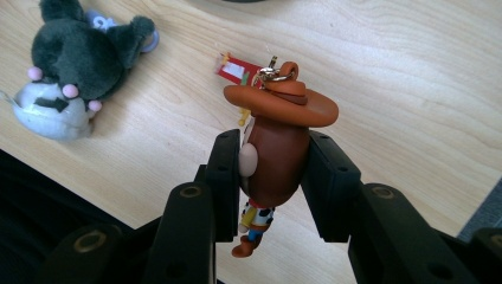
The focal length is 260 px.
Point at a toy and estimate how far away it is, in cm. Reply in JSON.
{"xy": [84, 56], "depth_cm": 19.4}
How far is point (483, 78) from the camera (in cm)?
21.3
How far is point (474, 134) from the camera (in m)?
0.218
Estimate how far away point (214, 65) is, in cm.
23.1
